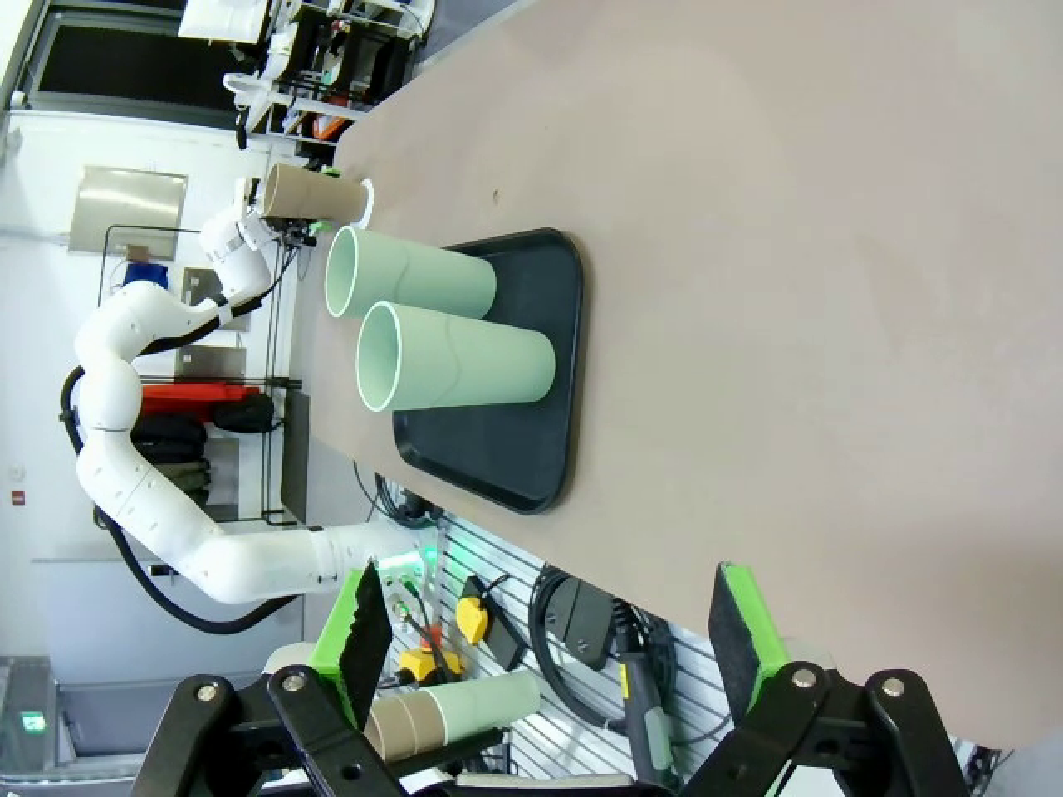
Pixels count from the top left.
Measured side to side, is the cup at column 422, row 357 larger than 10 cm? No.
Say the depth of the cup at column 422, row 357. 44.1 cm.
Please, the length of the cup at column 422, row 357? 17.3 cm.
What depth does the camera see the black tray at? 59.9 cm.
